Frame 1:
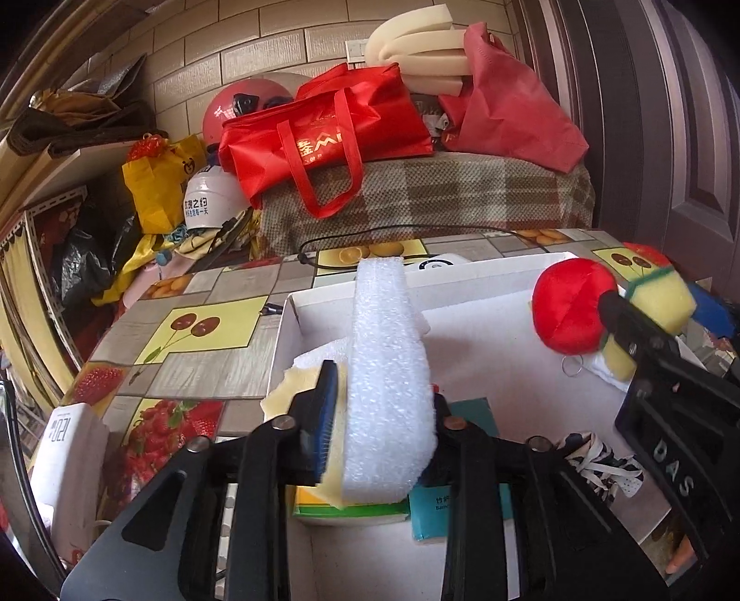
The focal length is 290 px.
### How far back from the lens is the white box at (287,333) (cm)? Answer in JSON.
{"estimate_cm": 20.5}

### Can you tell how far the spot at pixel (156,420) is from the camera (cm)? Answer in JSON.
{"estimate_cm": 17.5}

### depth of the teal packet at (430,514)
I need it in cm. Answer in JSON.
{"estimate_cm": 9.1}

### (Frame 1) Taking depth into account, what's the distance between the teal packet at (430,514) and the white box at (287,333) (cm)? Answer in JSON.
{"estimate_cm": 15.6}

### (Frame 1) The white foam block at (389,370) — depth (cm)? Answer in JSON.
{"estimate_cm": 8.5}

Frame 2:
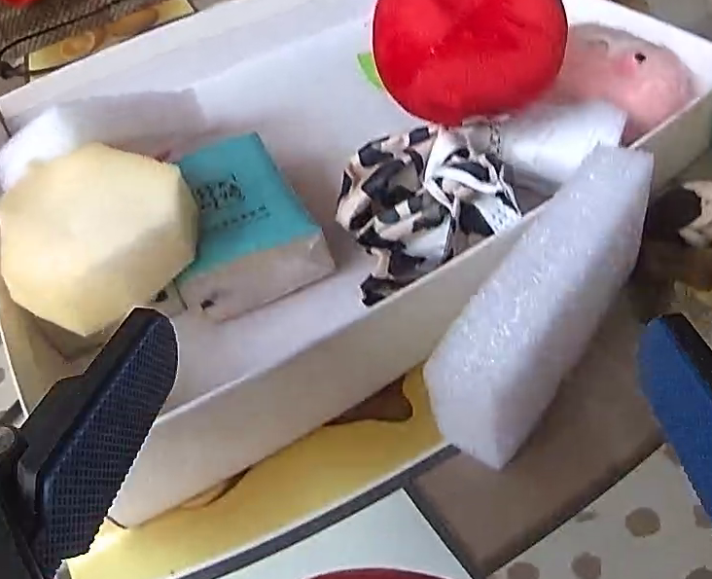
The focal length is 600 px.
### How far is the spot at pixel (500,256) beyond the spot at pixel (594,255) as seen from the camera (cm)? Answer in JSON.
{"estimate_cm": 2.4}

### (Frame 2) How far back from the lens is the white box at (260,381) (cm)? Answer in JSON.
{"estimate_cm": 14.4}

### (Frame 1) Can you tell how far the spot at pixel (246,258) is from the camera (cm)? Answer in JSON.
{"estimate_cm": 59.3}

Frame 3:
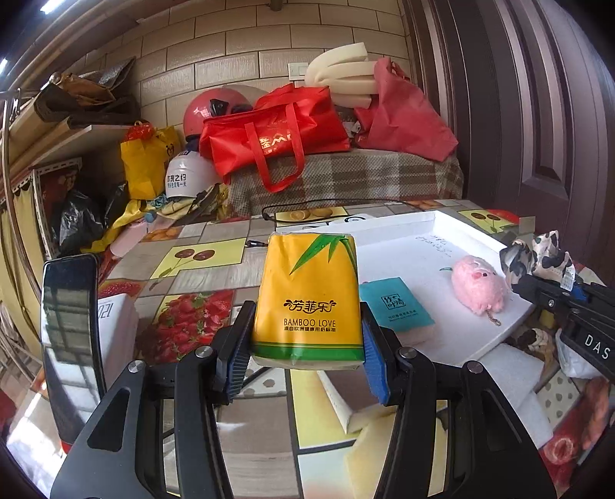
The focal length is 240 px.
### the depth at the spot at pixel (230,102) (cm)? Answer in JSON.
{"estimate_cm": 61.4}

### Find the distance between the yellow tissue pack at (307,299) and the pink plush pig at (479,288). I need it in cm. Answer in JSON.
{"estimate_cm": 19.2}

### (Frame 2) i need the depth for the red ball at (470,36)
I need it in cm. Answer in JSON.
{"estimate_cm": 16.9}

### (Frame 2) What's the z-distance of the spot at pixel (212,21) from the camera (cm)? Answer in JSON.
{"estimate_cm": 31.8}

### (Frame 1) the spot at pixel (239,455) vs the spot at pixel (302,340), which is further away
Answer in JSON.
{"estimate": "spot at pixel (302,340)"}

